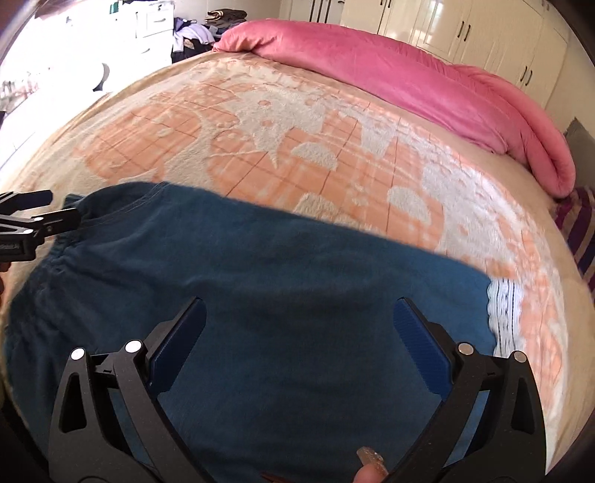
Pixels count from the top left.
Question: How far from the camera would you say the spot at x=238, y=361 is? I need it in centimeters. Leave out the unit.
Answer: 12.2

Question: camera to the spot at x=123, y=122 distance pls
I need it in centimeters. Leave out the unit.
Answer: 26.9

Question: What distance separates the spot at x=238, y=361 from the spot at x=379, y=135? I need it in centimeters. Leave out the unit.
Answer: 36.9

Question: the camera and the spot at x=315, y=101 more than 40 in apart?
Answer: no

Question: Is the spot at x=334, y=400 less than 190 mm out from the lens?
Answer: yes

